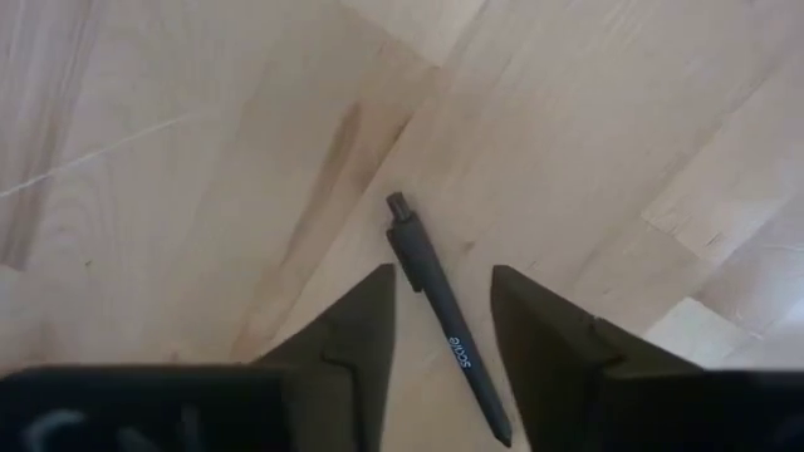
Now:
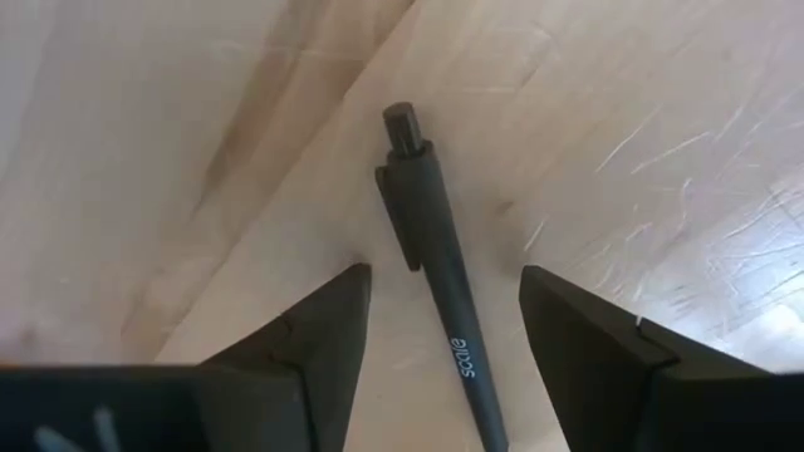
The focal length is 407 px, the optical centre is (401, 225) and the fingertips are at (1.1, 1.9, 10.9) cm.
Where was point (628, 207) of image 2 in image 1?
[550, 239]
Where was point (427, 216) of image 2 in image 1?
[420, 255]
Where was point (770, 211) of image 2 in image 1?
[648, 232]
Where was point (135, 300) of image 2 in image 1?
[241, 329]
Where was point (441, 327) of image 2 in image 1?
[441, 329]
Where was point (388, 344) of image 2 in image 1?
[407, 345]
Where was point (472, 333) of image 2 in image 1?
[463, 333]
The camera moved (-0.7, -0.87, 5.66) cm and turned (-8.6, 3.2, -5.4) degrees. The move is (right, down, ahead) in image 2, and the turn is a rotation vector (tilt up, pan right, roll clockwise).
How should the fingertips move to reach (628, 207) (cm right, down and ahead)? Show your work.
Same point in image 1: (550, 239)
Lens distortion: small
Without the rotation = (550, 239) rotated by (8.6, -3.2, 5.4) degrees = (526, 191)
Parallax in x = 526 − 628 = -102 px
Pixels from centre = 526 − 401 = 125 px
Depth = (focal length × move right − pixels from centre × move ahead) ÷ parallax = (407 × (-0.7) − 125 × 5.66) ÷ (-102) = (-284.9 − 707.5) ÷ (-102) = -992.4 ÷ (-102) = 9.7 cm
Right of the camera = (x − centre x) × depth ÷ focal length = (628 − 401) × 9.7 ÷ 407 = 5.4 cm
Down from the camera = (y − centre y) × depth ÷ focal length = (207 − 225) × 9.7 ÷ 407 = -0.4 cm
From the fingertips = (right, down, depth) − fingertips = (5.4, -0.4, 9.7) − (1.1, 1.9, 10.9) = (4.3, -2.3, -1.2) cm
Between the fingers? no
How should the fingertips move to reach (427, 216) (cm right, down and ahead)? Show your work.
Same point in image 1: (420, 255)
Lens distortion: small
Without the rotation = (420, 255) rotated by (8.6, -3.2, 5.4) degrees = (397, 194)
Parallax in x = 397 − 427 = -30 px
Pixels from centre = 397 − 401 = -4 px
Depth = (focal length × move right − pixels from centre × move ahead) ÷ parallax = (407 × (-0.7) − (-4) × 5.66) ÷ (-30) = (-284.9 − (-22.64)) ÷ (-30) = -262.26 ÷ (-30) = 8.7 cm
Right of the camera = (x − centre x) × depth ÷ focal length = (427 − 401) × 8.7 ÷ 407 = 0.6 cm
Down from the camera = (y − centre y) × depth ÷ focal length = (216 − 225) × 8.7 ÷ 407 = -0.2 cm
From the fingertips = (right, down, depth) − fingertips = (0.6, -0.2, 8.7) − (1.1, 1.9, 10.9) = (-0.5, -2.1, -2.2) cm
Between the fingers? no
